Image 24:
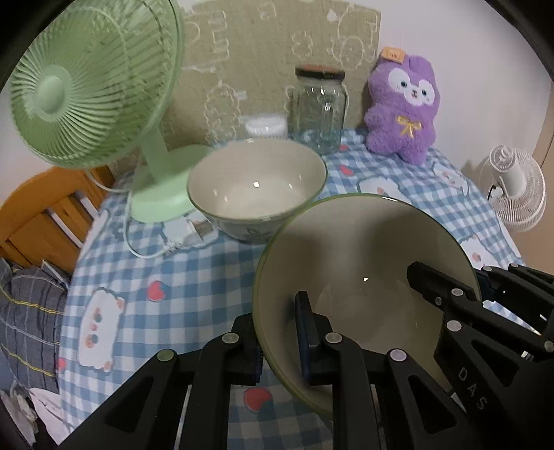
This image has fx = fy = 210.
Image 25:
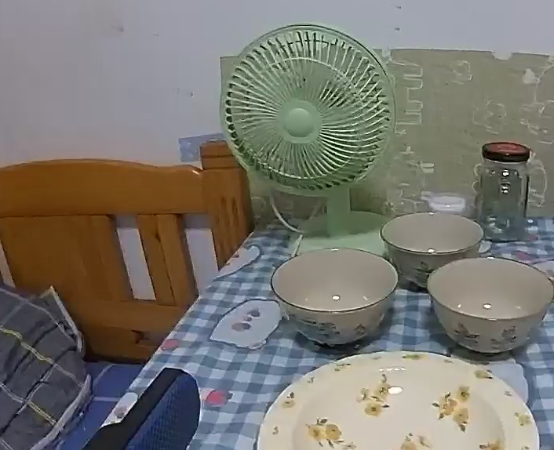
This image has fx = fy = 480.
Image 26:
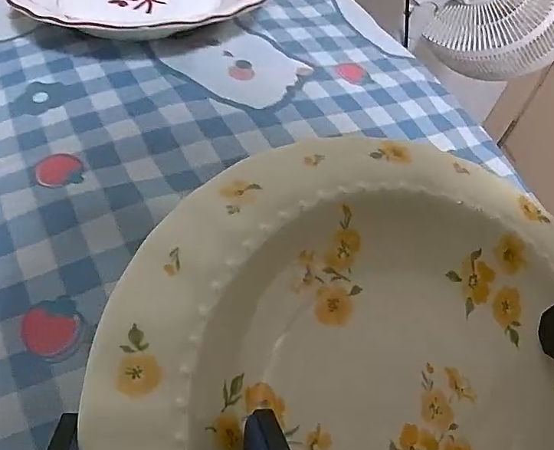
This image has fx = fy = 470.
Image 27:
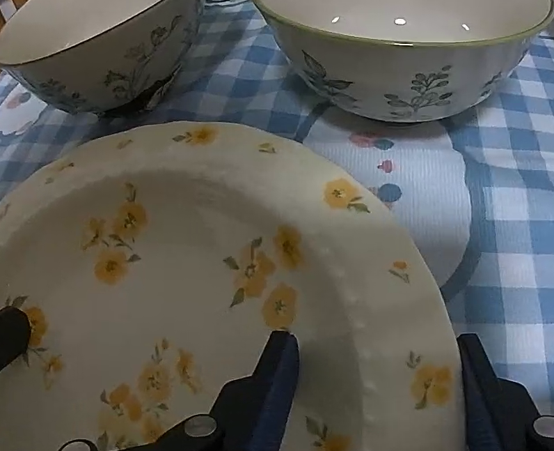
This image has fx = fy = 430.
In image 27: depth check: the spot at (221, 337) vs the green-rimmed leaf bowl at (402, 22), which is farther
the green-rimmed leaf bowl at (402, 22)
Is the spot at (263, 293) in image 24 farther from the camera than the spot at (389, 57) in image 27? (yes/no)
no
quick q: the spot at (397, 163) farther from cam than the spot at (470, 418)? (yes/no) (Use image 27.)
yes
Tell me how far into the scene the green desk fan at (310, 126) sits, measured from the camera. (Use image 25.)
0.547 meters
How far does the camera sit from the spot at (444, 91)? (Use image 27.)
0.137 meters
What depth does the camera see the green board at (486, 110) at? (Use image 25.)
0.690 meters
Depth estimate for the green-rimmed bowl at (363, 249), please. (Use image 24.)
0.142 meters
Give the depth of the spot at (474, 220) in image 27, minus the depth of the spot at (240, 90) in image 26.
-0.102 meters
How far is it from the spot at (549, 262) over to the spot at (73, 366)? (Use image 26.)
0.187 meters
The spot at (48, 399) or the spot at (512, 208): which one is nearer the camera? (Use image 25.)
the spot at (512, 208)
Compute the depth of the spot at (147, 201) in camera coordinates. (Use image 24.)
0.247 meters
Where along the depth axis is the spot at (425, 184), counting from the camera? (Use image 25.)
0.763 meters
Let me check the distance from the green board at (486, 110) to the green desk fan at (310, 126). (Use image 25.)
0.328 meters
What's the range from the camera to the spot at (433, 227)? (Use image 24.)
0.110 meters
